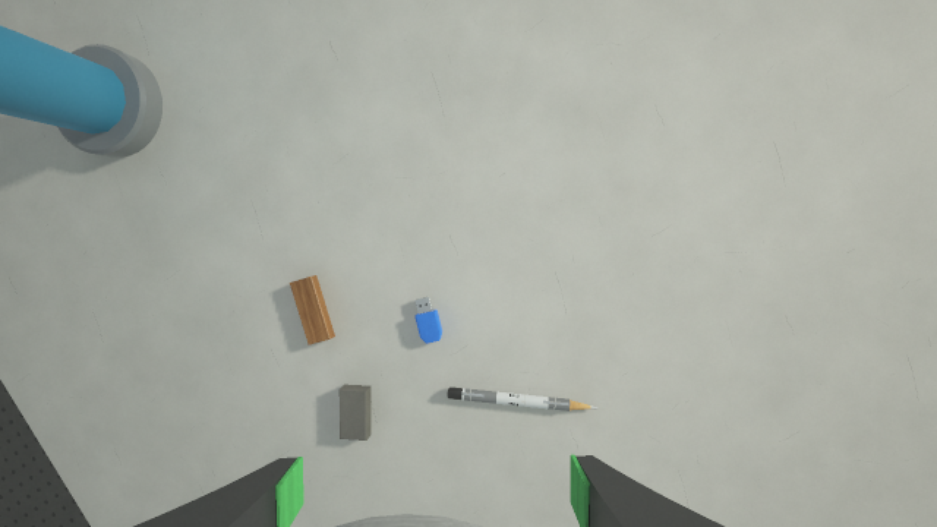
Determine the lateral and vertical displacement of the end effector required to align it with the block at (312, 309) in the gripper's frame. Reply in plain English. That's 11.8 cm left and 1.3 cm up.
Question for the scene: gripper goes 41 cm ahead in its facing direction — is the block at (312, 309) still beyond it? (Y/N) N
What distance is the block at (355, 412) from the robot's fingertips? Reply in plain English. roughly 25.8 cm
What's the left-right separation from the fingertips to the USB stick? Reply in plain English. Around 2.1 cm left.
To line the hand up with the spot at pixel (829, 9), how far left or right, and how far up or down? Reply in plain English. Go 26.9 cm right and 23.6 cm up.
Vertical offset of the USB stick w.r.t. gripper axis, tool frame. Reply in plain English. The USB stick is 0.5 cm up.
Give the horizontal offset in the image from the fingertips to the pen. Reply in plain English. Just about 4.9 cm right.
